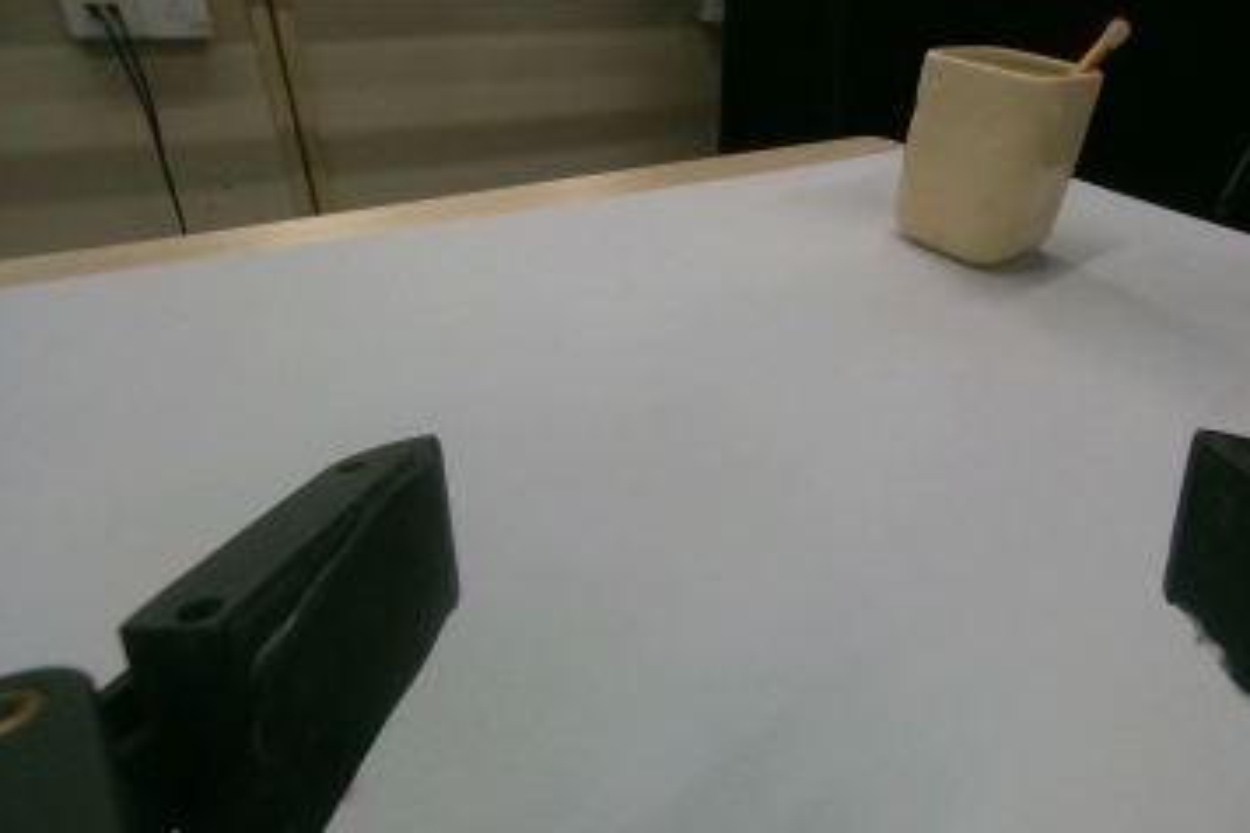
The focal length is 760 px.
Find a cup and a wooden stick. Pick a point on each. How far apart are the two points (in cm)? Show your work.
Cup: at (1006, 106), depth ≈ 40.7 cm
Wooden stick: at (1108, 43), depth ≈ 42.0 cm
Gap across the image ≈ 7.4 cm
Depth gap = 42.0 − 40.7 = 1.3 cm
Distance = √(gap across the image² + depth gap²) = √(7.4² + 1.3²) = 7.5 cm
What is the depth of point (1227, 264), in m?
0.507
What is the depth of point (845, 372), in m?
0.344
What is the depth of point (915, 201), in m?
0.464
